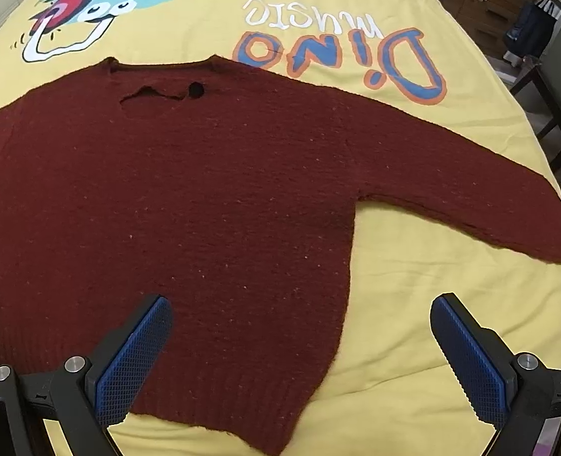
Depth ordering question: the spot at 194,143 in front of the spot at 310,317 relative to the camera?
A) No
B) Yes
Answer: A
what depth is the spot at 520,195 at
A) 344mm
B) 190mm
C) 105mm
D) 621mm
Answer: A
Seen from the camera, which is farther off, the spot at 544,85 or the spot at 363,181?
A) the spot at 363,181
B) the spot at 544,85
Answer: B
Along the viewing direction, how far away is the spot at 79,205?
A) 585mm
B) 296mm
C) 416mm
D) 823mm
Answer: B
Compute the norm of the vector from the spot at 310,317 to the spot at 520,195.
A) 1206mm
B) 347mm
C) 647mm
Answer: B
